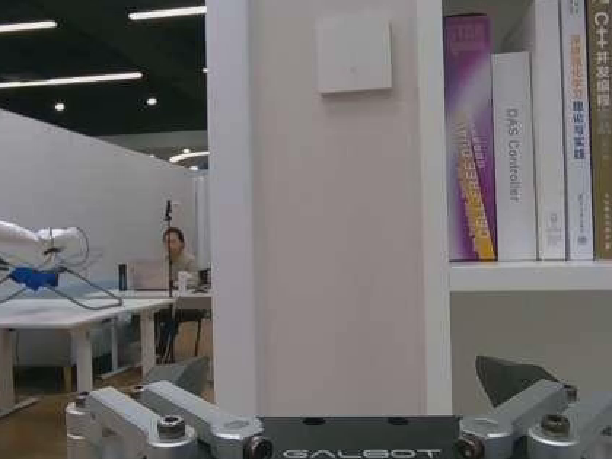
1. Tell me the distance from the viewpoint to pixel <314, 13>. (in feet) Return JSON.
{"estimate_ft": 2}
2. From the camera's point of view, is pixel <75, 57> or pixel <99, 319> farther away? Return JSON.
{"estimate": "pixel <75, 57>"}
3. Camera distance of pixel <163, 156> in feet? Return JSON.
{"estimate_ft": 20}
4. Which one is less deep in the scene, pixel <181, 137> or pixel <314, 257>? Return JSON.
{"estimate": "pixel <314, 257>"}
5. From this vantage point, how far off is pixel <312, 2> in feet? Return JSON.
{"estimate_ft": 2}
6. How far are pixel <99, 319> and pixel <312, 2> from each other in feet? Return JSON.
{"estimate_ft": 8}
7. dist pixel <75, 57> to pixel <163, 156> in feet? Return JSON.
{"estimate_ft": 5}
